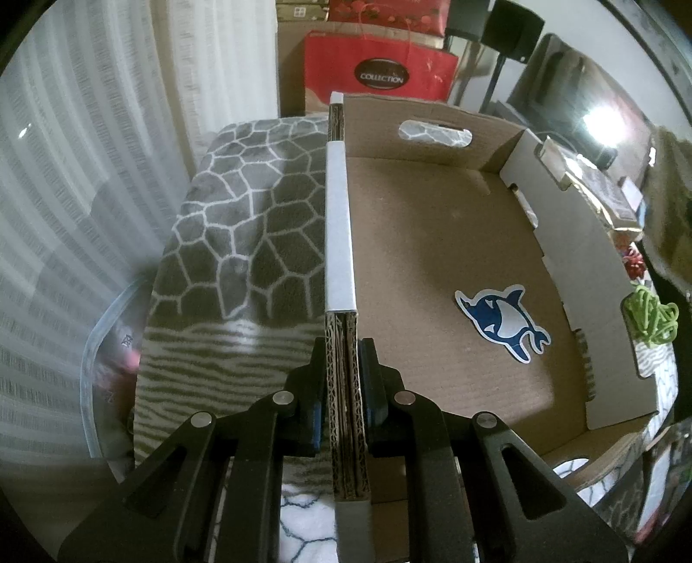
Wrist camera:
camera to the spot at (227, 292) distance pls
In centimetres, please. 14.5 cm
Depth to the spot at (456, 274), please. In centimetres, please. 15.6 cm
How far back from the lens is the spot at (456, 235) (centimetres)? 17.3 cm
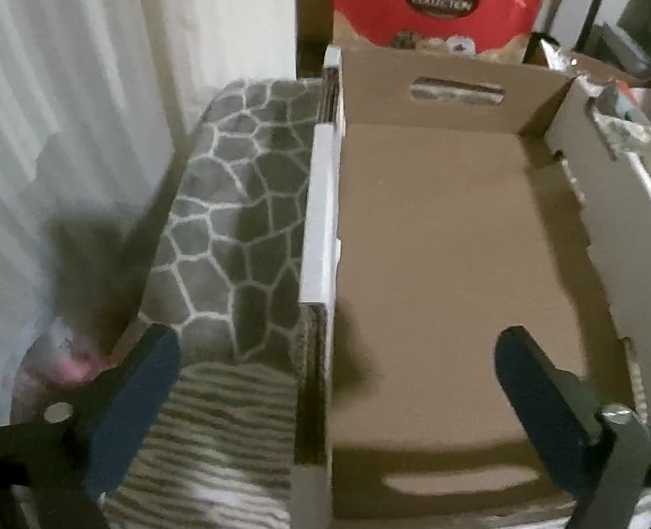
camera to the spot at (429, 299) distance pls
In centimetres, please. 19.8 cm
Depth to the spot at (385, 386), please. In centimetres, please. 17.7 cm
How far back from the lens is the spot at (400, 319) (centimetres)? 19.3 cm
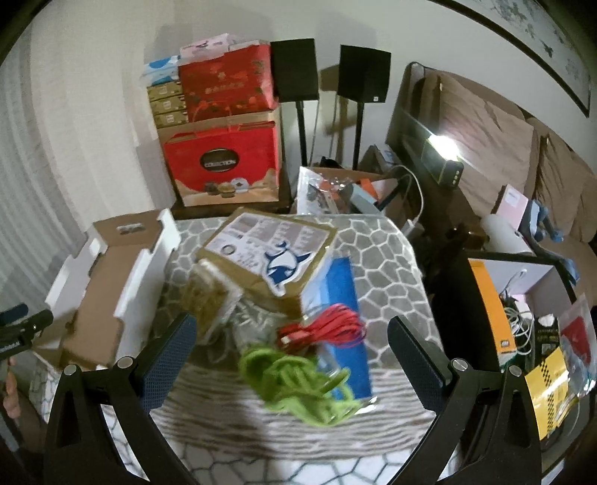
camera to the spot at (149, 213) distance pls
In centimetres, please. 29.0 cm
Depth to the spot at (196, 370), please. In centimetres, please. 19.5 cm
How far back from the lens is the spot at (375, 205) (centimetres)? 64.2 cm
